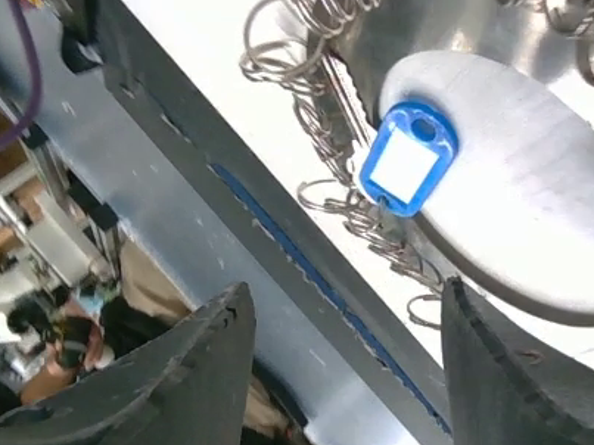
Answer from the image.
What depth does the camera see pixel (x=529, y=226) at? Round it.
Pixel (x=529, y=226) sits about 16 cm away.
I'm trying to figure out if pixel (x=167, y=61) or pixel (x=565, y=24) is closer to the camera. Which?
Pixel (x=565, y=24) is in front.
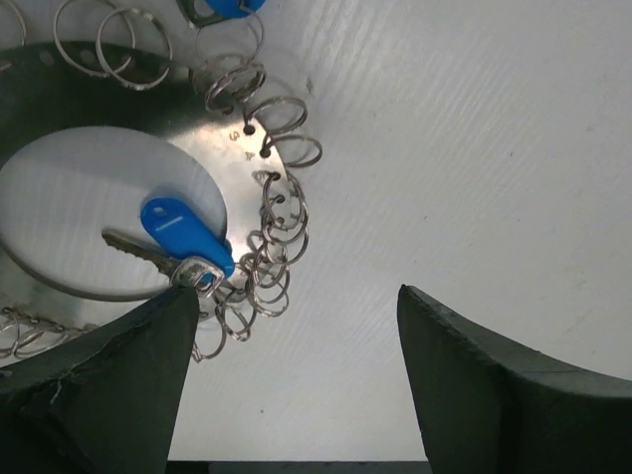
What depth does the camera see pixel (x=54, y=174) at? Round it.
Pixel (x=54, y=174) sits about 15 cm away.
I'm trying to figure out if pixel (x=385, y=315) or pixel (x=623, y=282) is closer to the camera. Which?
Pixel (x=385, y=315) is in front.
